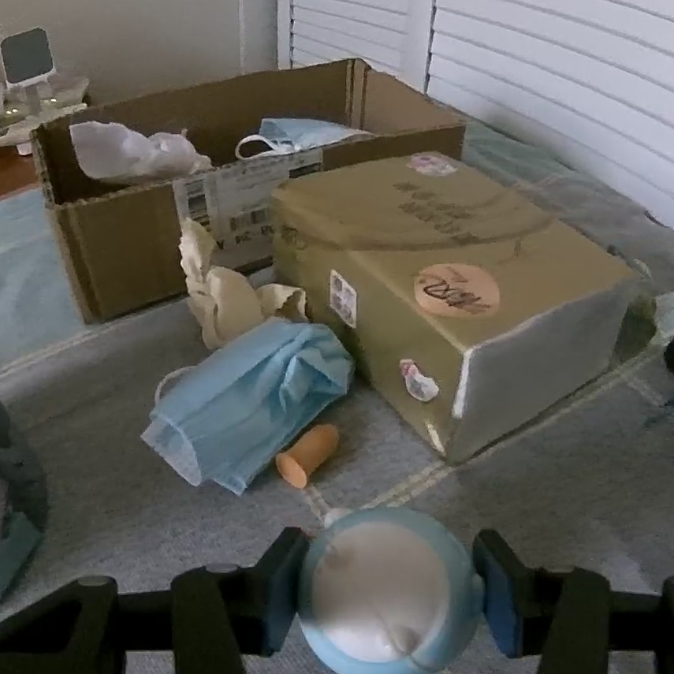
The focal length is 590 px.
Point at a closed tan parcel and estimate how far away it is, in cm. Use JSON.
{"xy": [447, 268], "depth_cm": 20.1}
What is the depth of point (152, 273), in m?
0.260
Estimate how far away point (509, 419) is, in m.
0.221
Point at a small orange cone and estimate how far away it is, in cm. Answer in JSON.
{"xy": [309, 457], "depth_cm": 20.6}
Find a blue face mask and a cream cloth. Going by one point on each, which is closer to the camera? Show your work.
Blue face mask: at (258, 394), depth ≈ 20.4 cm
Cream cloth: at (226, 292), depth ≈ 23.9 cm
Compare the depths: 20.4 < 23.9
Closer: blue face mask
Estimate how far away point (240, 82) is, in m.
0.334
